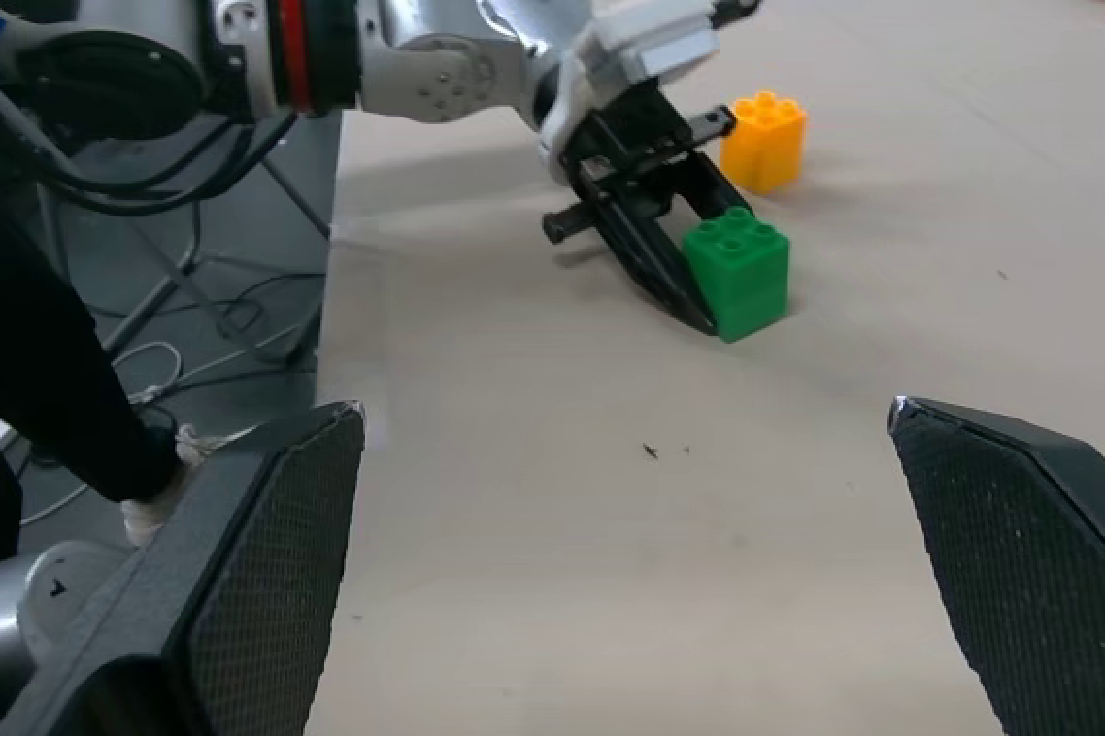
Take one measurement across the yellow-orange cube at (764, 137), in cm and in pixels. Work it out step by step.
Physical size ≈ 5.3 cm
Edges: (756, 195), (771, 91)
Size in pixels = √((771 − 756)² + (195 − 91)²) = 105 px
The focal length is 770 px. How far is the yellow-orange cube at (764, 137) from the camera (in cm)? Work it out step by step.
Distance from the camera = focal length × physical size / size in pixels = 770 × 5.3 / 105 = 38.9 cm
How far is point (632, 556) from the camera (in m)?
0.231
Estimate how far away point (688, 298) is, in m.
0.307
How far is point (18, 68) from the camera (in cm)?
28.8
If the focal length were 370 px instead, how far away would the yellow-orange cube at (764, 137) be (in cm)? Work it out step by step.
Distance from the camera = focal length × physical size / size in pixels = 370 × 5.3 / 105 = 18.7 cm
